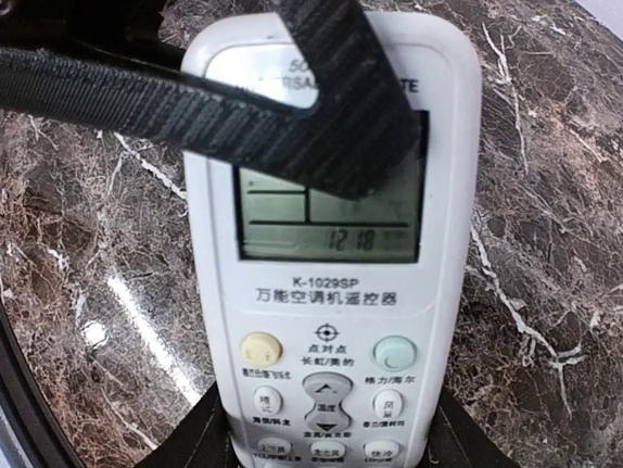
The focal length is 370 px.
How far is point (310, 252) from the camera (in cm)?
6.1
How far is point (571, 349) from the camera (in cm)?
22.5
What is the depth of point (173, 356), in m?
0.23
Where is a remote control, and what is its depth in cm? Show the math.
Position in the image: (328, 305)
Endpoints: (192, 239), (468, 239)
Size in pixels = 468 - 192 = 276 px
Actual size ~ 4.8 cm
Depth = focal length * actual size / size in pixels = 370 * 4.8 / 276 = 6.4 cm
